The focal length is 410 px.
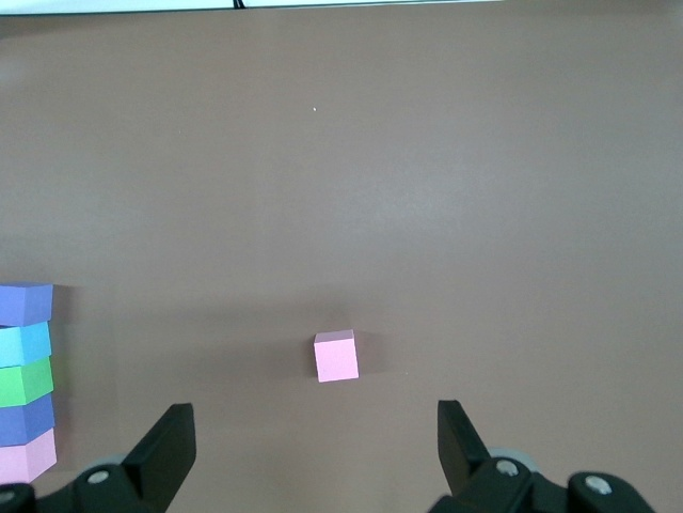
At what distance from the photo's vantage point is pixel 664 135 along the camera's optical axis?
64.7 cm

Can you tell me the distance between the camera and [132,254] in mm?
672

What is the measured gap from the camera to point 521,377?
66.9 centimetres

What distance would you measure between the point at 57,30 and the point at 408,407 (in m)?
0.832

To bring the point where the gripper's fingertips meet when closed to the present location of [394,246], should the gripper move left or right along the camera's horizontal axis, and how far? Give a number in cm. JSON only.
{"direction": "right", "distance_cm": 9.1}

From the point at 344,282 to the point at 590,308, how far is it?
400 mm

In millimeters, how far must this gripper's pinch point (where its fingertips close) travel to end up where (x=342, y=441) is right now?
570

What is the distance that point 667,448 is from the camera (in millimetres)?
670

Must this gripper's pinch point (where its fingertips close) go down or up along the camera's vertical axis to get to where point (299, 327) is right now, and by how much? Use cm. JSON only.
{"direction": "down", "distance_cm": 5.3}

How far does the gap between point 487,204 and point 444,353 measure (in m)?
0.248

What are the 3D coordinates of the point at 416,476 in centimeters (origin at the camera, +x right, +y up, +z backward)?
(12.0, -36.1, -67.9)

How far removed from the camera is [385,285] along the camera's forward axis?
2.187ft

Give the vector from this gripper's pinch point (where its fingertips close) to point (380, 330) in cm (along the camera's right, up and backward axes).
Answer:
(6.9, -5.8, -50.6)

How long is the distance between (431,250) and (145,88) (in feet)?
1.732

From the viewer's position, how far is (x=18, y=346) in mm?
621

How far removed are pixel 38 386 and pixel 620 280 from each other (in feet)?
3.108

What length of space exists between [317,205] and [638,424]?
2.080 feet

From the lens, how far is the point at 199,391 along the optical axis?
2.229ft

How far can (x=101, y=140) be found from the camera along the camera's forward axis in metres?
0.663

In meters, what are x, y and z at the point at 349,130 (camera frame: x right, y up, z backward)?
(0.008, 0.202, -0.656)

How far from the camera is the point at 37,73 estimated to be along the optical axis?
660 mm

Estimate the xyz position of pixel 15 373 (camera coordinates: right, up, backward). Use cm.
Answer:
(-50.0, -17.5, -62.2)
